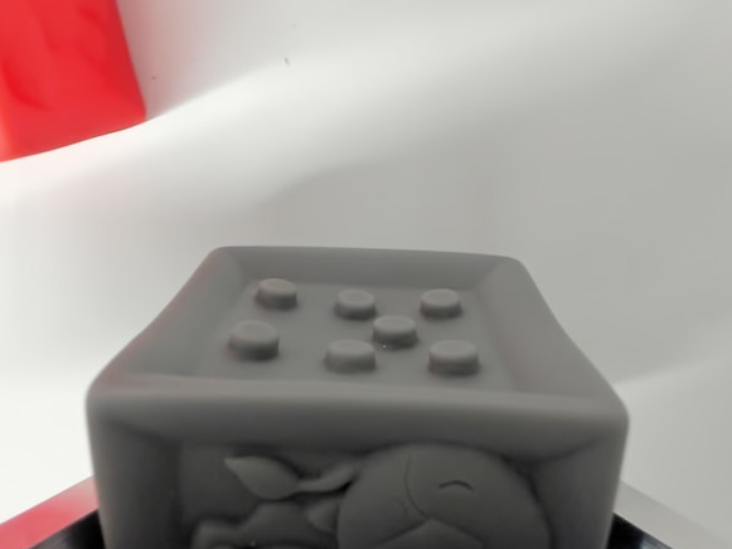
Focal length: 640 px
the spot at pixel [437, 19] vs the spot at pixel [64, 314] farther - The spot at pixel [64, 314]
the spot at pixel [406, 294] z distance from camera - 107mm
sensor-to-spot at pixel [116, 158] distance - 136mm
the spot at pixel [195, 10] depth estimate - 127mm
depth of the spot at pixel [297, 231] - 140mm
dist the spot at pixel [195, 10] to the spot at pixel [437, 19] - 48mm
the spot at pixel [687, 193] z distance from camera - 137mm
